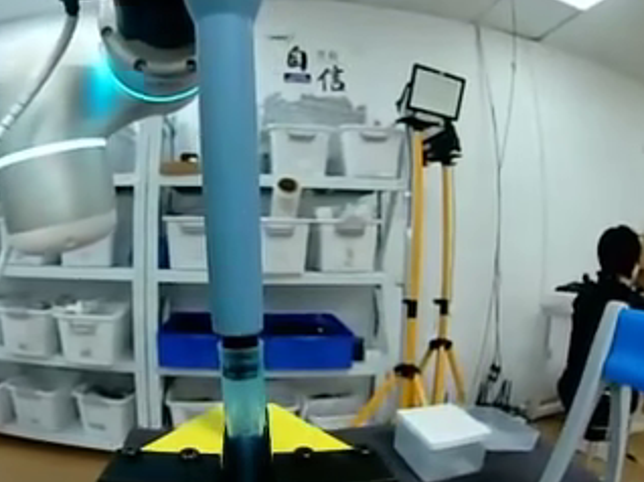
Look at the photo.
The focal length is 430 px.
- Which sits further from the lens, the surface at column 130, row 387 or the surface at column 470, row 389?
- the surface at column 470, row 389
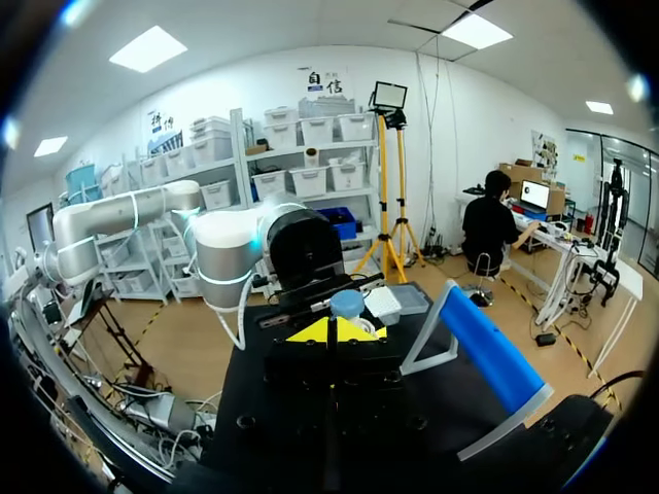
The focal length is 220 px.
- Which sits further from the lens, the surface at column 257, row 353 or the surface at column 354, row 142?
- the surface at column 354, row 142
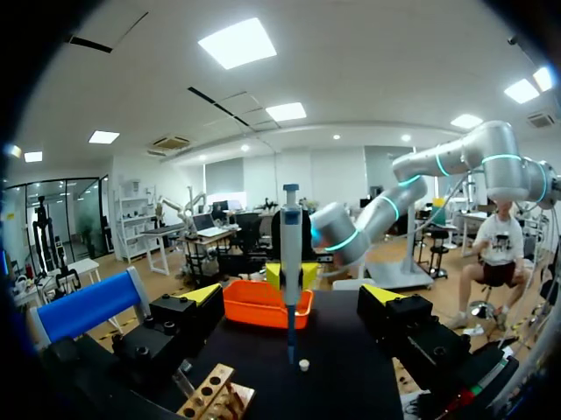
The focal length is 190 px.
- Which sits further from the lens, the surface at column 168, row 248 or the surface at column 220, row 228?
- the surface at column 168, row 248
